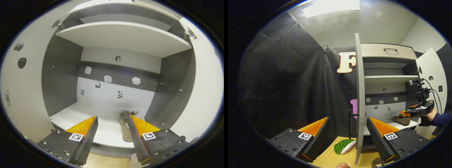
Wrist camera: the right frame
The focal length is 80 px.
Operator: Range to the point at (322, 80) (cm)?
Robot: about 84.7 cm
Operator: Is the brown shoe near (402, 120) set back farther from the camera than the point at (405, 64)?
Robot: no
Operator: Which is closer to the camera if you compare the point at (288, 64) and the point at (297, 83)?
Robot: the point at (288, 64)
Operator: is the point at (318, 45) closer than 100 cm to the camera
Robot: yes
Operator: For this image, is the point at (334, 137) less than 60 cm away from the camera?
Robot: no
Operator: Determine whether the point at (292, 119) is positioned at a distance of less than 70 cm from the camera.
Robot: yes
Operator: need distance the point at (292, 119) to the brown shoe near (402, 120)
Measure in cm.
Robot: about 82.6 cm
